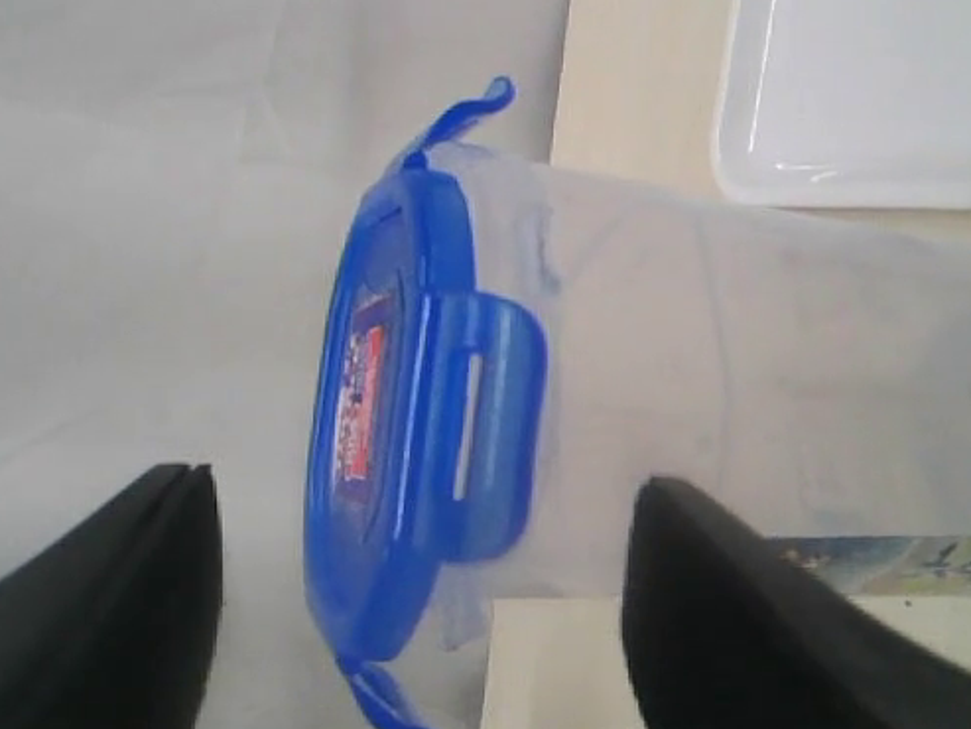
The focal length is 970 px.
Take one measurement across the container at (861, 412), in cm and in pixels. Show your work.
True size ~ 12.8 cm
Edge pixels: (308, 472), (951, 244)
Size in pixels = sqrt((951 - 308)**2 + (472 - 244)**2) = 682 px
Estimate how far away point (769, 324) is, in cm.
15.4
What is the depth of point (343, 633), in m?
0.153
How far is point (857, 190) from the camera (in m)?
0.307
